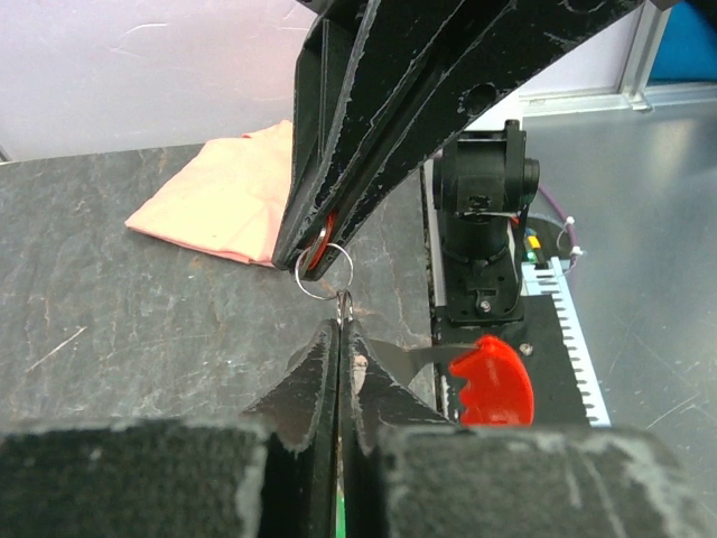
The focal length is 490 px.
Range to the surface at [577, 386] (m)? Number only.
0.403
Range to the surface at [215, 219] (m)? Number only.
0.582
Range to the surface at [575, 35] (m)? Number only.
0.110
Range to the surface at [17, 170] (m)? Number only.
0.752
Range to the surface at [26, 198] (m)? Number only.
0.696
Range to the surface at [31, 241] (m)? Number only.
0.625
